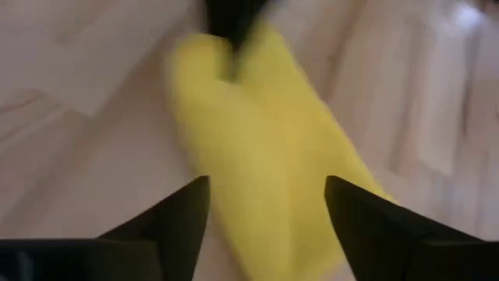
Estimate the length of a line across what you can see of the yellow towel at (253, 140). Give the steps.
Actual size ≈ 19.3 cm
Endpoints: (184, 39), (338, 264)
Apparent size = sqrt((338 - 184)^2 + (264 - 39)^2) = 273 px
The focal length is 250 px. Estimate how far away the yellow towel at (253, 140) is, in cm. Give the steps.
Distance = focal length * actual size / apparent size = 250 * 19.3 / 273 = 17.7 cm
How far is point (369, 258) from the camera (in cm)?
7.6
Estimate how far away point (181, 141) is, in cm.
16.7
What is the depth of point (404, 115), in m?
0.224
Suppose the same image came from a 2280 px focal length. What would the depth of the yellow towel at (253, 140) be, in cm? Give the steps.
Distance = focal length * actual size / apparent size = 2280 * 19.3 / 273 = 161.2 cm
